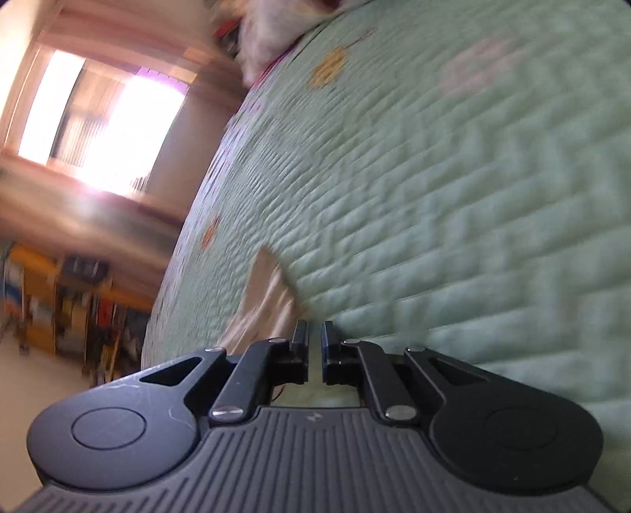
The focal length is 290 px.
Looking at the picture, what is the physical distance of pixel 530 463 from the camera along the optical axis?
3.3 cm

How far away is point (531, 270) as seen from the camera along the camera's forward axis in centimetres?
8.5

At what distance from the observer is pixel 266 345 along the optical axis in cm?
9.4

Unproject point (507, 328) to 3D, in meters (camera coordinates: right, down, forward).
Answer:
(0.067, 0.024, 0.086)

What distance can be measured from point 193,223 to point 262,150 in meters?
0.68

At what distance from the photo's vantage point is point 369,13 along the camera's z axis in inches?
12.22

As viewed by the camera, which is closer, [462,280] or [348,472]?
[348,472]

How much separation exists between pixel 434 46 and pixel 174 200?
2.42 meters

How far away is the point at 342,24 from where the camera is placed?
391mm

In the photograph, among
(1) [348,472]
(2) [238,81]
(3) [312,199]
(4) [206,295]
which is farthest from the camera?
(2) [238,81]

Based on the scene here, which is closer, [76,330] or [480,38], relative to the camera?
[480,38]

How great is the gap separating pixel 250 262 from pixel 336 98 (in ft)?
0.67

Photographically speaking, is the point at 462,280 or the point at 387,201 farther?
the point at 387,201

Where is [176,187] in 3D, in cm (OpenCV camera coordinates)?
(-115.8, -59.8, 217.2)

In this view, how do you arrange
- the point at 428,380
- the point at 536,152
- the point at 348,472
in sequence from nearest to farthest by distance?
the point at 348,472, the point at 428,380, the point at 536,152

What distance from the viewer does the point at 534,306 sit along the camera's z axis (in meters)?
0.08

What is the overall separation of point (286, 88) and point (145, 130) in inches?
93.83

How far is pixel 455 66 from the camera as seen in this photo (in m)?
0.14

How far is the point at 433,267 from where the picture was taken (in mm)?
124

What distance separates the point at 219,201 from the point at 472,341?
2.217 feet

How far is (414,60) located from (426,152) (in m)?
0.11

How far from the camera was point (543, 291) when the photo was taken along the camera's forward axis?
7.9 centimetres

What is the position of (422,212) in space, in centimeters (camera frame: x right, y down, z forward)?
(5.2, -2.3, 13.9)
